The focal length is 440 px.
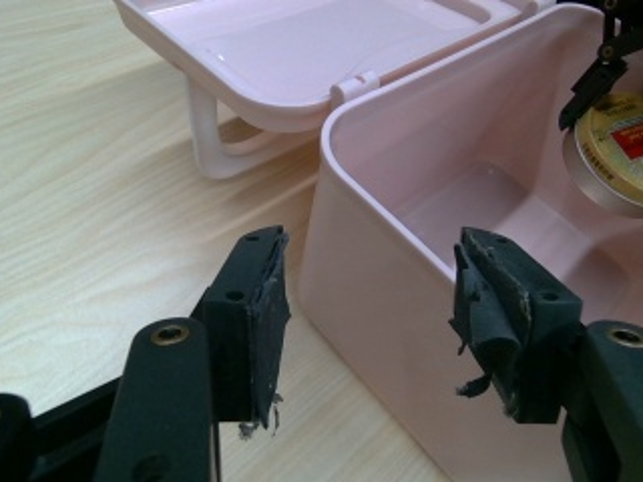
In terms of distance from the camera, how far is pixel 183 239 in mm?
267

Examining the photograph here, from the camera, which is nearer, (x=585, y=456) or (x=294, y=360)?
(x=585, y=456)

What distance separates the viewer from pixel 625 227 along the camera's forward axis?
0.951 feet

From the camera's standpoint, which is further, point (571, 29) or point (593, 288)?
point (593, 288)

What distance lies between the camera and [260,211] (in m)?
0.287

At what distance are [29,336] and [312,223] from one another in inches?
6.24

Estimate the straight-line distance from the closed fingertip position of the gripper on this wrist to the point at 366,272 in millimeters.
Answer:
57

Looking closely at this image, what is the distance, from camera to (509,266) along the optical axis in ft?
0.279

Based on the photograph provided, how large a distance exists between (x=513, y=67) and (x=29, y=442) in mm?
276

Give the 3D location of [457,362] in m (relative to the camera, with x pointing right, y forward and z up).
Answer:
(0.048, 0.154, -0.043)

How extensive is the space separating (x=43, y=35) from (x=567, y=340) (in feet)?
1.371

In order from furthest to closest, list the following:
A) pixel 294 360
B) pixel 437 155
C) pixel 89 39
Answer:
pixel 89 39 > pixel 437 155 > pixel 294 360

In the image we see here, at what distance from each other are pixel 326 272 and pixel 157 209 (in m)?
0.135

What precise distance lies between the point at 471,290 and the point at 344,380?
15.9 cm

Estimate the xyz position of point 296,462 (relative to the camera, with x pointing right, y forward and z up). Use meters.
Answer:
(-0.012, 0.211, -0.107)

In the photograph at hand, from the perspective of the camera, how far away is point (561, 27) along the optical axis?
0.250 m

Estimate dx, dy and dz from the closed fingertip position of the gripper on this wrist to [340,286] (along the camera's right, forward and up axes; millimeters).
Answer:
(-5, 81, -13)

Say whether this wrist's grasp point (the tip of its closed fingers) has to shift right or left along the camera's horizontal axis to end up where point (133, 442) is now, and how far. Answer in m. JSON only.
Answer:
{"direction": "left", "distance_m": 0.035}

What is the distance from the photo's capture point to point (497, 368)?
80mm

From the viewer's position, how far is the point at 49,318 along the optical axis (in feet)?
0.756

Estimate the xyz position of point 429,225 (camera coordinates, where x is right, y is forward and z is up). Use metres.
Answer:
(0.075, 0.301, 0.010)

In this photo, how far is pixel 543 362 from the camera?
0.075m

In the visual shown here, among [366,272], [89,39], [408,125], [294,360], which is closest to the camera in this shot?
[366,272]

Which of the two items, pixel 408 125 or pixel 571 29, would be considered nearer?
pixel 408 125

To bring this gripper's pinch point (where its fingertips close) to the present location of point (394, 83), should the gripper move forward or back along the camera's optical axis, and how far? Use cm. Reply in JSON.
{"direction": "forward", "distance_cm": 6.5}

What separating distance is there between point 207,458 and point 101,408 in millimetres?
28

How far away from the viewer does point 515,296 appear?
3.12 inches
